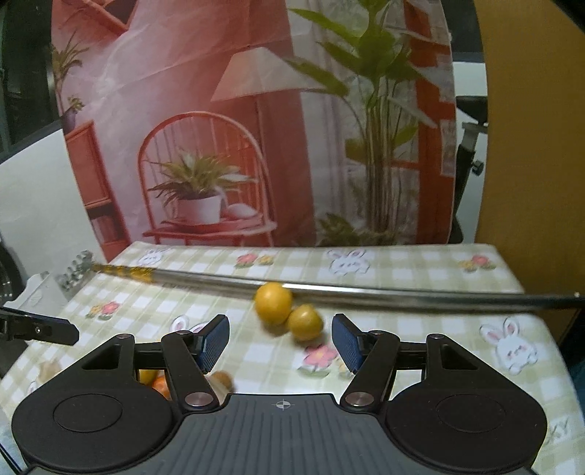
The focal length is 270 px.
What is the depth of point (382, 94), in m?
0.533
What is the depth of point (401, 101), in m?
0.532
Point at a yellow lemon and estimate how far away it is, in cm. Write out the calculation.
Position in the image: (273, 300)
Edges: (273, 282), (273, 324)
Size in pixels = 324 - 282 = 42 px
Real size ≈ 5.9 cm
Distance = focal length · real size / size in pixels = 270 · 5.9 / 42 = 37.9 cm
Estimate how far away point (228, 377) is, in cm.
29.7
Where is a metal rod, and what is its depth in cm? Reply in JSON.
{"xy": [370, 297], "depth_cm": 37.4}
